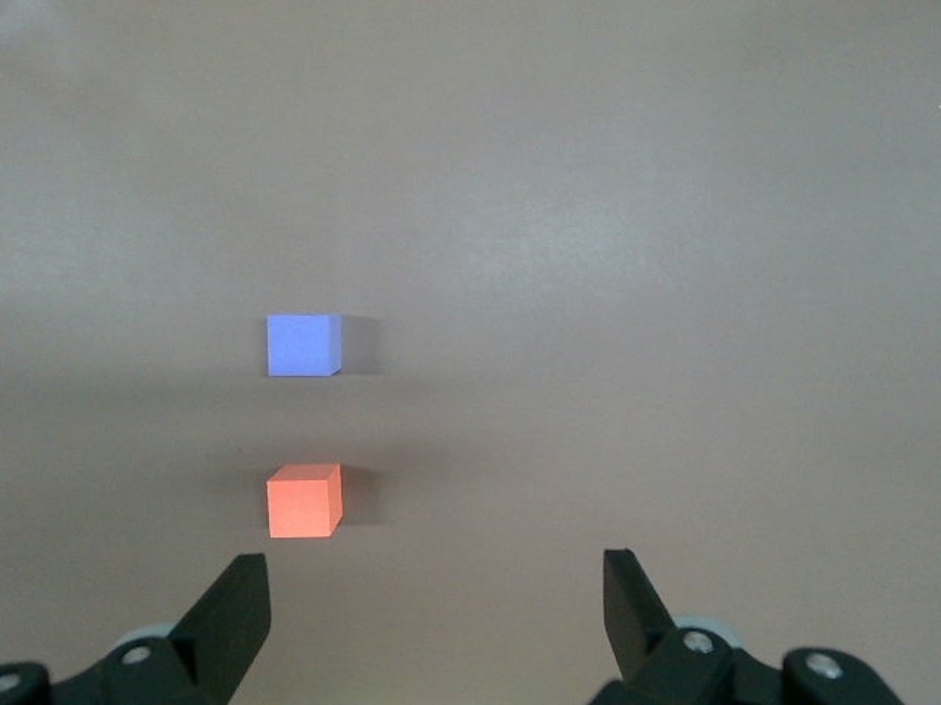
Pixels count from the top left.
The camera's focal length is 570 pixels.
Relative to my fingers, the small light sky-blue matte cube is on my left.
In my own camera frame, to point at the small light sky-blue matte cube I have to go up.
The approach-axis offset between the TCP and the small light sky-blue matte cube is sixteen inches.
